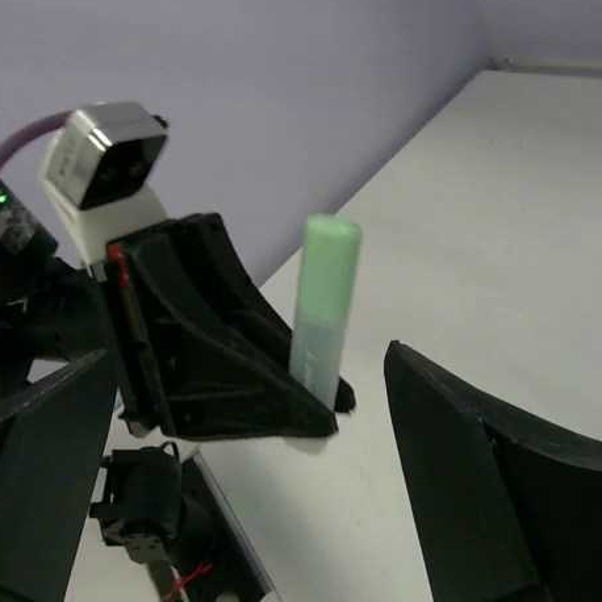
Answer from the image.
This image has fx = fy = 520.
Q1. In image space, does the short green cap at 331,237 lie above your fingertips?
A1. yes

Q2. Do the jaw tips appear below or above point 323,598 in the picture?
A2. above

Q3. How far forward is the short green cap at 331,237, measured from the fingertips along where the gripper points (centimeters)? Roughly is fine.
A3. 6 cm

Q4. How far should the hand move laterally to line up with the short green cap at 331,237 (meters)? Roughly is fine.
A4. right 0.03 m

